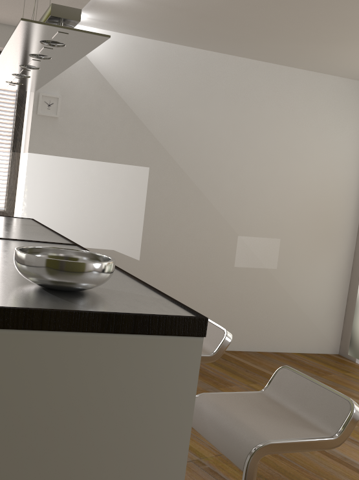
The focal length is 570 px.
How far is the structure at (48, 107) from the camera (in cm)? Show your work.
Edge pixels: (38, 104), (59, 107)
Actual size ≈ 17.8 cm
Size in pixels = √((59 - 38)² + (107 - 104)²) = 21 px
Depth = focal length · actual size / size in pixels = 570 · 17.8 / 21 = 483.1 cm
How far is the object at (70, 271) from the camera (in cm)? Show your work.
Edge pixels: (14, 262), (113, 272)
Actual size ≈ 30.8 cm
Size in pixels = √((113 - 14)² + (272 - 262)²) = 100 px
Depth = focal length · actual size / size in pixels = 570 · 30.8 / 100 = 175.6 cm
